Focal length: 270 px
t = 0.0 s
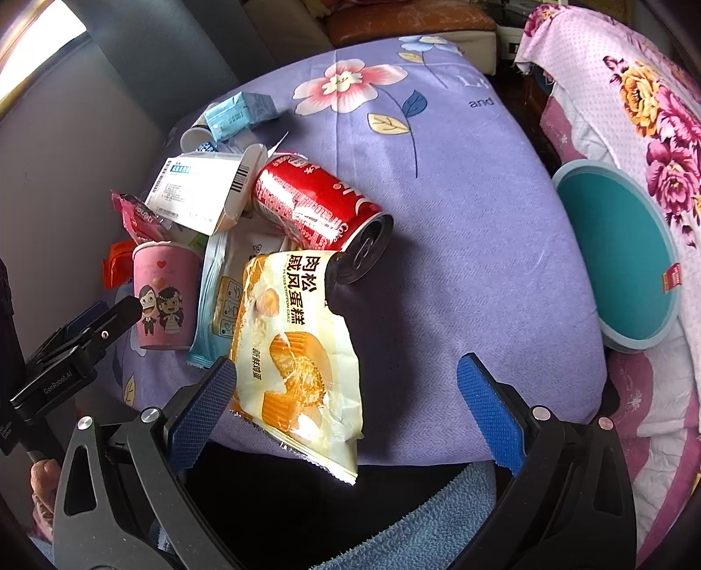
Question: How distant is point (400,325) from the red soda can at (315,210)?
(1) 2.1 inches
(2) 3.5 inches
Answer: 2

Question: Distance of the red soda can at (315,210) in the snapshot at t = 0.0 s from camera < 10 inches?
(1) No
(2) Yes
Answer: 2

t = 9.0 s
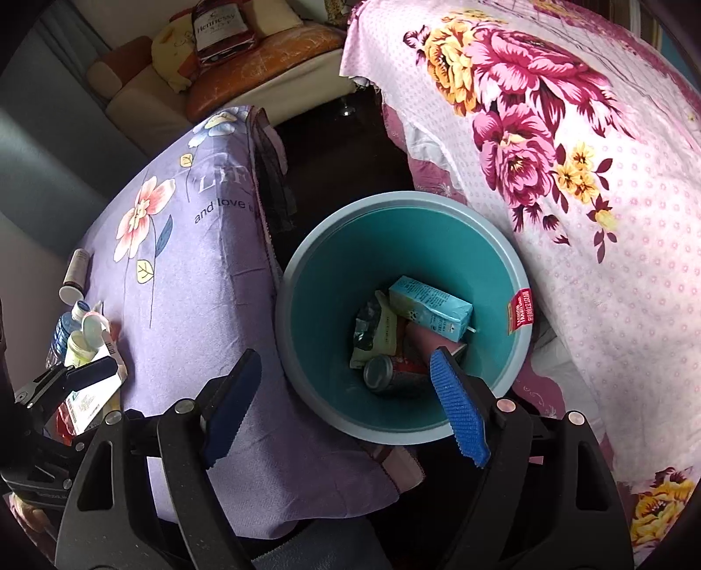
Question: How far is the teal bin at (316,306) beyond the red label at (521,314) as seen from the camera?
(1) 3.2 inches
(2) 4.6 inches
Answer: 2

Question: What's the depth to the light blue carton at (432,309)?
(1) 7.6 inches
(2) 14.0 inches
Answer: 2

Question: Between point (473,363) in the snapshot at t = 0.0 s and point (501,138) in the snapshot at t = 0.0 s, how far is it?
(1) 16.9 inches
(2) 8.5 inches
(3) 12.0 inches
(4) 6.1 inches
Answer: 2

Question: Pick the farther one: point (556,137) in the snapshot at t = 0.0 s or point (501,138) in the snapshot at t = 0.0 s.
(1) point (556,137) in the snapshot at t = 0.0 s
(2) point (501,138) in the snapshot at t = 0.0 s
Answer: 1

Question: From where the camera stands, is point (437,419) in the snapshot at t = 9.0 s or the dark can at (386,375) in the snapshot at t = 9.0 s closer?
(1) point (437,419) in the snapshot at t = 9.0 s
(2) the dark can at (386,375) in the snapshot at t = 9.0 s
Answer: 1

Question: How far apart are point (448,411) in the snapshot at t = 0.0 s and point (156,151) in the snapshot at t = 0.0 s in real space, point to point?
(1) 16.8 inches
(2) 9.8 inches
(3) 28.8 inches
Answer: 3

